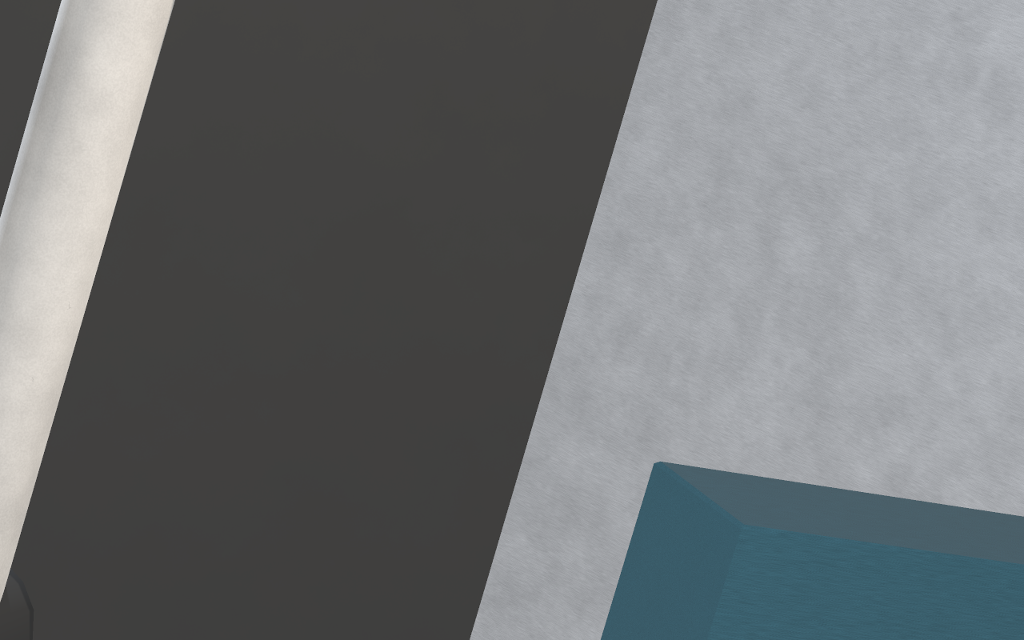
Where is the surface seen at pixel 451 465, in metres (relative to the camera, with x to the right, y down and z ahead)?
(-0.032, 0.078, 1.787)

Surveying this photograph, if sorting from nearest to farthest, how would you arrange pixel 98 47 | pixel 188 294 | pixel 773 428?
pixel 98 47 → pixel 188 294 → pixel 773 428

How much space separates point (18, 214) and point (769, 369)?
2.713 metres

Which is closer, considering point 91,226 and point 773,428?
point 91,226

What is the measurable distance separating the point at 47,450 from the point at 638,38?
0.376 m

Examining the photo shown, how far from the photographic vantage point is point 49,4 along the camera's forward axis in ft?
5.288

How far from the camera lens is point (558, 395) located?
411.6cm

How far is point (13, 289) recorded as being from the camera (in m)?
1.260

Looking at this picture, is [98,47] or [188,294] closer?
[98,47]

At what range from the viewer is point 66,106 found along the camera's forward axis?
4.082 ft

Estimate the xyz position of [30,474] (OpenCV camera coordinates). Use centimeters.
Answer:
(-18.5, 6.0, 128.7)

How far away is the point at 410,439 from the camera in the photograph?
177.2 centimetres

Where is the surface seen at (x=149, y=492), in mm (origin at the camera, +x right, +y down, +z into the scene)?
(-186, 89, 1716)

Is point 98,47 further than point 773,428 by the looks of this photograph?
No

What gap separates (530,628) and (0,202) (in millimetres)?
2561

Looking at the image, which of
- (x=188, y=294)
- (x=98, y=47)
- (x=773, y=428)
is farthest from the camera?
(x=773, y=428)

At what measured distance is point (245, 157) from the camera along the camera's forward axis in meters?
1.680

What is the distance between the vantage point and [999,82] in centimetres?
373.5

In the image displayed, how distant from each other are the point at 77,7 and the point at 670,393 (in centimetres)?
280.1

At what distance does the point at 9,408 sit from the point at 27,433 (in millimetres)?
13

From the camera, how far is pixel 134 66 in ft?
4.085

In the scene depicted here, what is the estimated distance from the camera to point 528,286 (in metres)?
1.773

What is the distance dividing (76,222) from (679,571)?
6.235ft
